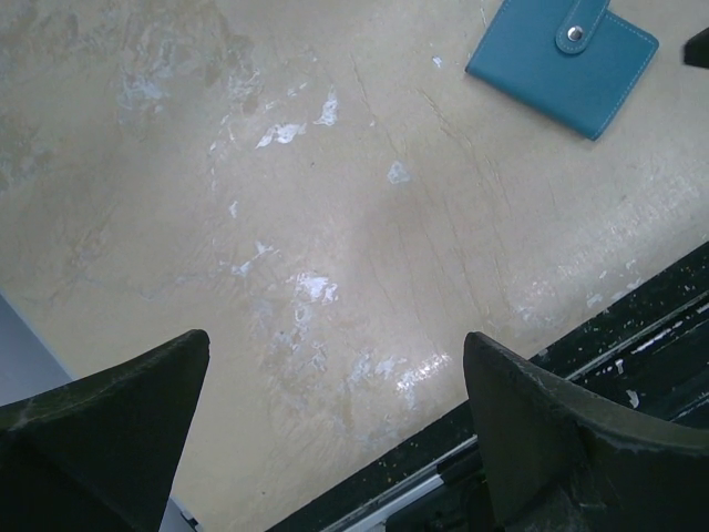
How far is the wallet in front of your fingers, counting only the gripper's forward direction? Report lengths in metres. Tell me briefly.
Looks like 0.217 m.
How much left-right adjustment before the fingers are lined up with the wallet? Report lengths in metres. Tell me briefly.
Close to 0.150 m to the right.
